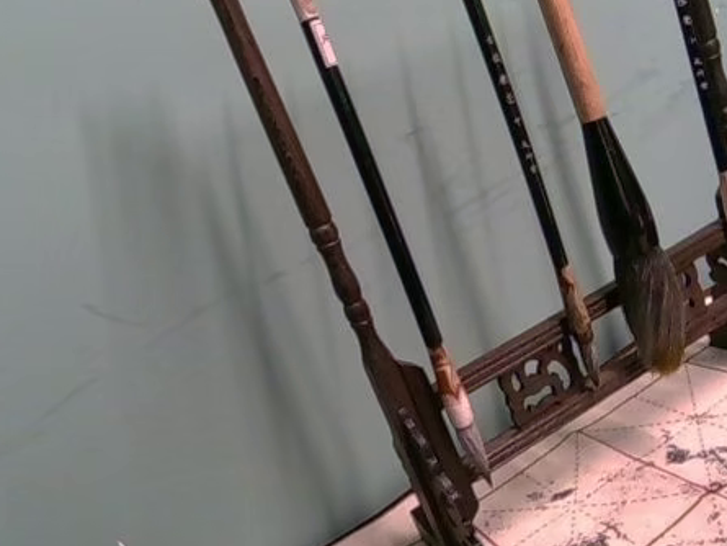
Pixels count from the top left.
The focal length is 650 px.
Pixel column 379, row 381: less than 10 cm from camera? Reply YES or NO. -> NO
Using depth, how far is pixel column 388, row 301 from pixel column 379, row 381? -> Approx. 13.9 cm
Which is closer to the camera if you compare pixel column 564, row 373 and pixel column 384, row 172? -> Pixel column 564, row 373
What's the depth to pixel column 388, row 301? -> Approx. 41.3 cm
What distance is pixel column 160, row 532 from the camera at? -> Approx. 38.2 cm
